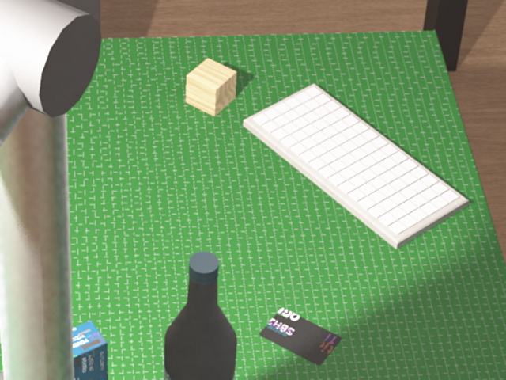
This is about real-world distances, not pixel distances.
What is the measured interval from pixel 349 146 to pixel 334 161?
0.036 meters

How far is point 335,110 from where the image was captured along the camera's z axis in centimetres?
225.2

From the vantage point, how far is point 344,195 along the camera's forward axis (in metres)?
2.128

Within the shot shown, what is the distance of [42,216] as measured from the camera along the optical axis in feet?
4.561

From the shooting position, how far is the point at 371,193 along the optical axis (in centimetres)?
213.2

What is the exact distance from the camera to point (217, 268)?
1.624m

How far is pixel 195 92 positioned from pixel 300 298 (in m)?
0.381

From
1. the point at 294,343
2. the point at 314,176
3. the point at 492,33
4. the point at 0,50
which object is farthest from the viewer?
the point at 492,33

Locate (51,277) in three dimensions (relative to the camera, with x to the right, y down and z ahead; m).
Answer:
(-0.178, 0.077, 1.445)

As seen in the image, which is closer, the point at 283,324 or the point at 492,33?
the point at 283,324

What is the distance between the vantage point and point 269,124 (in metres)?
2.219

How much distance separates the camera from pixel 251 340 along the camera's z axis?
1.956 metres

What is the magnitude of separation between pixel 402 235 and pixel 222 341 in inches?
18.46

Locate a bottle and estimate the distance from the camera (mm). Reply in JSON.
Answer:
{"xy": [201, 329], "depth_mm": 1662}

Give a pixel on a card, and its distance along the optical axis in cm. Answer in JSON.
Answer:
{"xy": [300, 336], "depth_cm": 196.2}

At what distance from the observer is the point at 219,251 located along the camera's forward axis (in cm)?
206.2

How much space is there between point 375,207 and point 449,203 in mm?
99

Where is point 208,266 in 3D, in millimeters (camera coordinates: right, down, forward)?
(-44, 76, 1622)

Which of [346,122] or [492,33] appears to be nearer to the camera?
[346,122]
